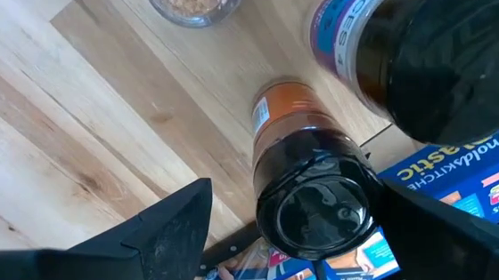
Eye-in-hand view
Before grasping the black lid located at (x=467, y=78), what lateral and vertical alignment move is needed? right 1.5 inches, up 1.8 inches
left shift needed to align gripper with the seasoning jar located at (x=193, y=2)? yes
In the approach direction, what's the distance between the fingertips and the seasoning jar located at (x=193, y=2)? approx. 0.9 inches
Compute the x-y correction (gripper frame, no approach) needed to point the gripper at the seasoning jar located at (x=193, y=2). left 1.5 inches, up 2.6 inches
